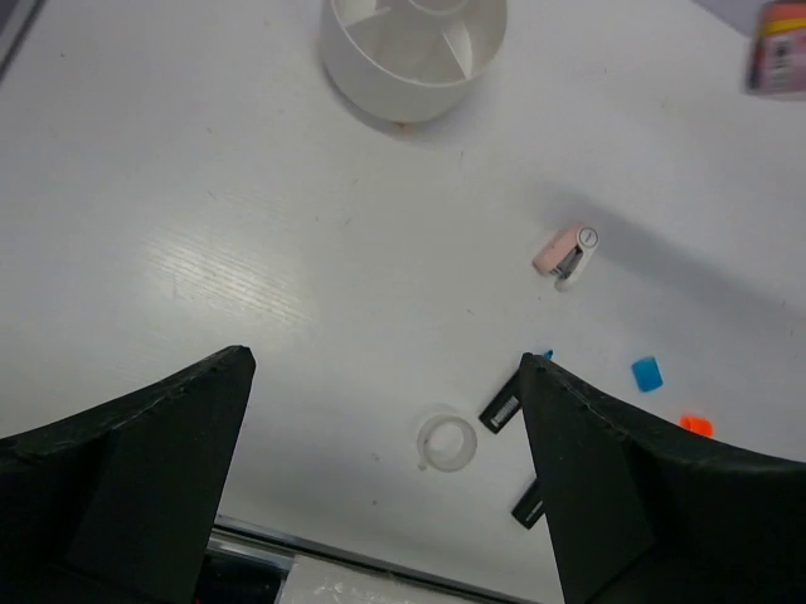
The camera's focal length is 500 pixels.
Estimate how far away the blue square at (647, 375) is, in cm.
51.5
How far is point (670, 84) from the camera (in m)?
0.561
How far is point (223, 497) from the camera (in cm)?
40.6
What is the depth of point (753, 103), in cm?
59.4
